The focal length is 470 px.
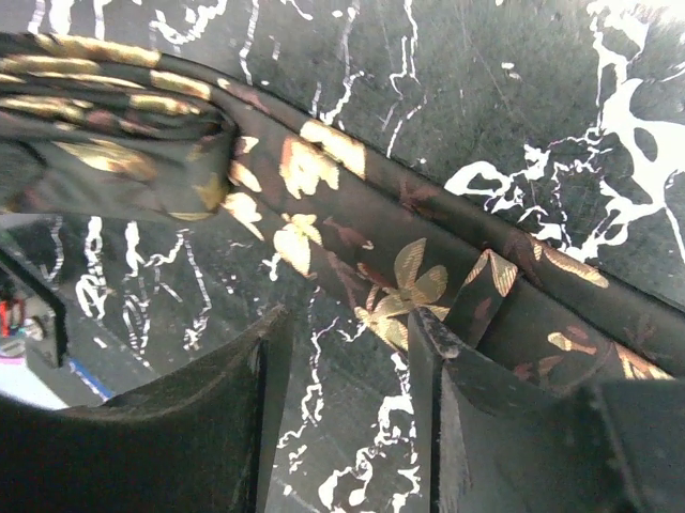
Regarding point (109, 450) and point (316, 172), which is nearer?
point (109, 450)

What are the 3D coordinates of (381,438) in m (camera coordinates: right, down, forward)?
(0.018, 0.083, 0.210)

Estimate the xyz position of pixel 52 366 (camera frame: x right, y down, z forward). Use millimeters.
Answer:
(-232, 88, 384)

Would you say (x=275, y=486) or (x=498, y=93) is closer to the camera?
(x=498, y=93)

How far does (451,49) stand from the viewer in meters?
0.137

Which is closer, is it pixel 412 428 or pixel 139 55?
pixel 139 55

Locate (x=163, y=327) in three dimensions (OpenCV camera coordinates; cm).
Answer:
(-10.4, 4.2, 27.8)

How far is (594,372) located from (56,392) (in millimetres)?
429

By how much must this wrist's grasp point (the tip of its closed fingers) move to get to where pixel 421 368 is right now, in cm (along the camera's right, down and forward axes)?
(1.8, 1.0, -3.1)

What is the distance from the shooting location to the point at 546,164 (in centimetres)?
13.2

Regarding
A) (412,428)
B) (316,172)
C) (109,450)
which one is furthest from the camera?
(412,428)

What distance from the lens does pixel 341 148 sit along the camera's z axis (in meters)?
0.165

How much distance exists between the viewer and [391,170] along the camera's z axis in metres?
0.158

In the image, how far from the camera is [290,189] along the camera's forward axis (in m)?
0.179

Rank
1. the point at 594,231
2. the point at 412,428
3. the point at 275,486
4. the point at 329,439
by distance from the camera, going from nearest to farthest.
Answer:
the point at 594,231, the point at 412,428, the point at 329,439, the point at 275,486

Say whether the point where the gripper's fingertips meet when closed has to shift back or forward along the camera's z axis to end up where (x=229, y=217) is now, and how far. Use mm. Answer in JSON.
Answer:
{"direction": "forward", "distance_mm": 65}

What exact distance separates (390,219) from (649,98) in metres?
0.083

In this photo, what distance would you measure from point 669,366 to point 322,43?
149 millimetres

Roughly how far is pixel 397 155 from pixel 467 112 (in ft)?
0.092

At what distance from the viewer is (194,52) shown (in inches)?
7.57

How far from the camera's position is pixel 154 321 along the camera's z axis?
11.03 inches

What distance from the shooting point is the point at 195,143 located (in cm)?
17.0

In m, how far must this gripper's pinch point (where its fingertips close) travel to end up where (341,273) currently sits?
0.034

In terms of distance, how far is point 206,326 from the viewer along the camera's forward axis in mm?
253

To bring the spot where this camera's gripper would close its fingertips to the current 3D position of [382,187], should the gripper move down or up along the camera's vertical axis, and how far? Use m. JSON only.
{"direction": "up", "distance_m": 0.043}

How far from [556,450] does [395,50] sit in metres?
0.133

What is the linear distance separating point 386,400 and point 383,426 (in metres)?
0.015
